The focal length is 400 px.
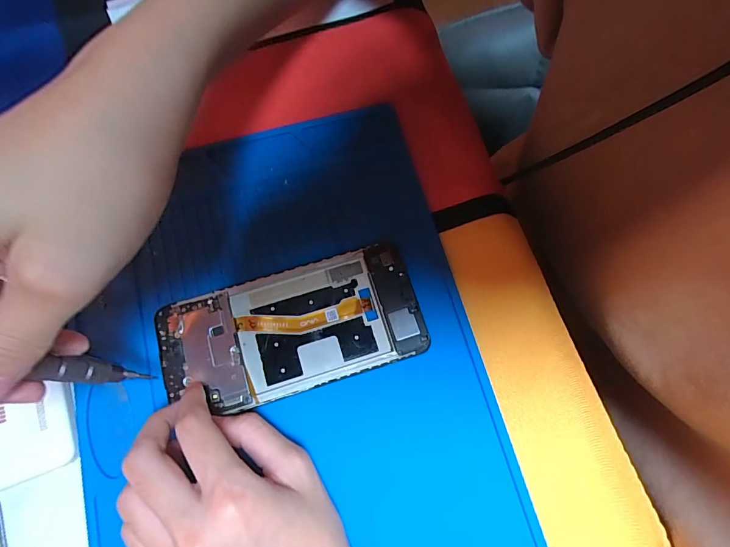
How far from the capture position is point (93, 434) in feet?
0.729

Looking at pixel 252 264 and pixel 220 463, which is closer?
pixel 220 463

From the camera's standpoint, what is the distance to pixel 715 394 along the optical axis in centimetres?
21.2

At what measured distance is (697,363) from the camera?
0.738 feet

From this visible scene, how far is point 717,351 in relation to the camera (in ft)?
0.706

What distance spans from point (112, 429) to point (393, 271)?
0.594 ft

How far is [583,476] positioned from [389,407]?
0.122m

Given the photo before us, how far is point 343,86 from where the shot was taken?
0.947 ft

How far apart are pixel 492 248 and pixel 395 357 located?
0.095 meters

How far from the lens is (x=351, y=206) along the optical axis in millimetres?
262

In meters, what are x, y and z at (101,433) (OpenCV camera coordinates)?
(-0.145, 0.088, 0.223)

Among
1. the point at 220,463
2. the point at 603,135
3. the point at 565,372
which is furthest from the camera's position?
the point at 565,372

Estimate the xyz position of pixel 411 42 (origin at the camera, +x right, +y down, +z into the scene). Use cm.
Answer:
(3.3, -16.5, 28.9)

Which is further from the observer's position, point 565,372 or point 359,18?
point 359,18

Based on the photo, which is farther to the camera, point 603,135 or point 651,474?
point 651,474

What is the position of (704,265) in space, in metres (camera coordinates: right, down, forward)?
(0.173, -0.004, 0.206)

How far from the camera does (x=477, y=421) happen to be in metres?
0.240

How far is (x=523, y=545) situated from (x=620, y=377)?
0.152 metres

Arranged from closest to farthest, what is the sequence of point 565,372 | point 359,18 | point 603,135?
point 603,135 < point 565,372 < point 359,18

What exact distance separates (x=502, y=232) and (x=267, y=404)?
0.178 metres

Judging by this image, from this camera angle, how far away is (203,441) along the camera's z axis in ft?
0.577

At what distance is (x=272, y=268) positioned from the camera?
0.246 meters

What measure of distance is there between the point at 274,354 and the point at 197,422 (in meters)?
0.060
